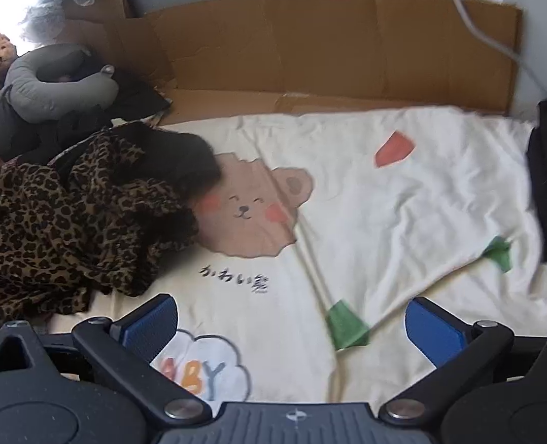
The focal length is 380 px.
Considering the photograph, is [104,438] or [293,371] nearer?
[104,438]

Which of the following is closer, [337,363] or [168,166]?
[337,363]

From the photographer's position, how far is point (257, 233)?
544mm

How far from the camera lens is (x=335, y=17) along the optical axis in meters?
0.58

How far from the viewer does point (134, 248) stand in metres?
0.51

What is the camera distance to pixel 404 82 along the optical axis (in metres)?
0.62

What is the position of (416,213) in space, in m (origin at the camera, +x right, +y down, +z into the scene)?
(0.197, -0.011, 0.495)

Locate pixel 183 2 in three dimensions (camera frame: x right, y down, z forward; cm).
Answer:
(-20.2, -47.0, 70.0)

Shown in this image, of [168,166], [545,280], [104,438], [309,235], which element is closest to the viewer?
[104,438]

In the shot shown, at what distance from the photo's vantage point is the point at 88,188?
57.3 centimetres

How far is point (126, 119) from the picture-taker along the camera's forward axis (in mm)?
774

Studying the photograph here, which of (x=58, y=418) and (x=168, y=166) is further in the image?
(x=168, y=166)

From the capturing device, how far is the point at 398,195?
0.52 m

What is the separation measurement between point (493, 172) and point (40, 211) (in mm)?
709

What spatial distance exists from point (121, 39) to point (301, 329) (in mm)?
786

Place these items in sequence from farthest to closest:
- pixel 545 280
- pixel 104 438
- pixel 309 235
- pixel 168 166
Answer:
pixel 168 166 > pixel 309 235 > pixel 545 280 > pixel 104 438

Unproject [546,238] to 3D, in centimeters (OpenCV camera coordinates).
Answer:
(36.0, 2.5, 40.5)

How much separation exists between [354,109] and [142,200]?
425 millimetres

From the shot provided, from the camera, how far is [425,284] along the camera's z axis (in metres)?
0.43

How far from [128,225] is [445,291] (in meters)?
0.44

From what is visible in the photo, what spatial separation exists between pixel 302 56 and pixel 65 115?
50.8 cm

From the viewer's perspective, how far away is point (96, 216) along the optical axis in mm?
560

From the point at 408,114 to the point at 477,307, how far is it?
361mm
